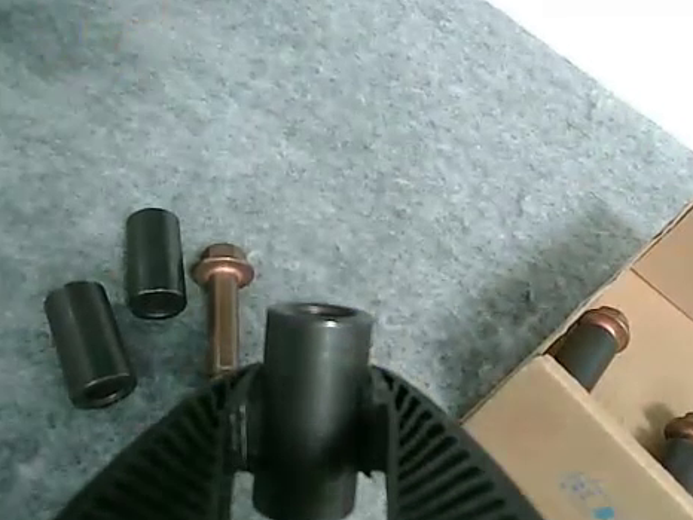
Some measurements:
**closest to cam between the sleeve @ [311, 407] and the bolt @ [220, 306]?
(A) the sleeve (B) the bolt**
A

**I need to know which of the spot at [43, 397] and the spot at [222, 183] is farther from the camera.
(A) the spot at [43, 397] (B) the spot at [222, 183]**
B

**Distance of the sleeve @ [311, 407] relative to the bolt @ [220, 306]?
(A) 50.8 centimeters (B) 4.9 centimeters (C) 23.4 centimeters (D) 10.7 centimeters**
D

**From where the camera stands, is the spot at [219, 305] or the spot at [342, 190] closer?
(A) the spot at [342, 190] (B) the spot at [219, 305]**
B

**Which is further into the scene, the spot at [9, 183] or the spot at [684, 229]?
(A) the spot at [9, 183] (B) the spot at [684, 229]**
B

